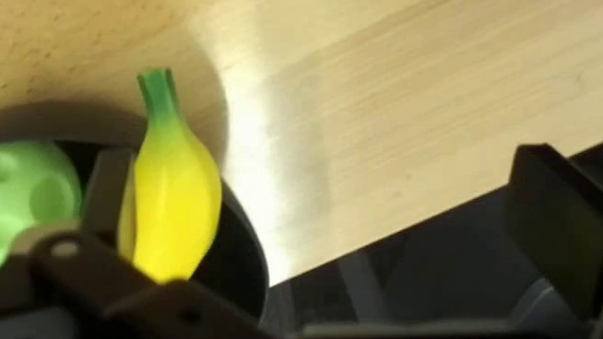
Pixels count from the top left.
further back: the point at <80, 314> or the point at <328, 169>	the point at <328, 169>
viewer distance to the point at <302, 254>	14 inches
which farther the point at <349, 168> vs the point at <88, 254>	the point at <349, 168>
